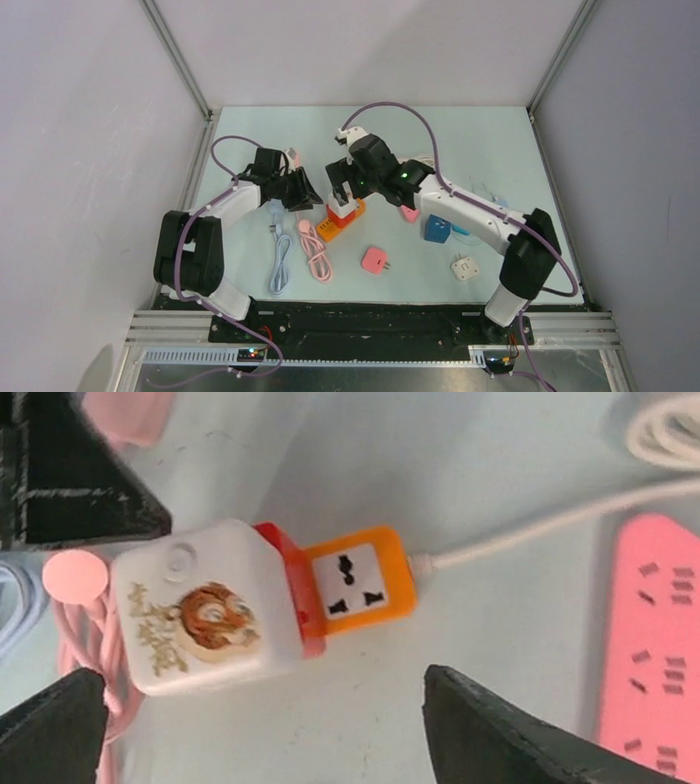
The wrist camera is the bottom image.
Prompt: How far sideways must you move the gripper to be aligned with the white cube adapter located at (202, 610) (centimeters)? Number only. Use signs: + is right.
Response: -2.2

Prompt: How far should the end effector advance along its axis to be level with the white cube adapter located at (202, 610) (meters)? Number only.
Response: 0.063

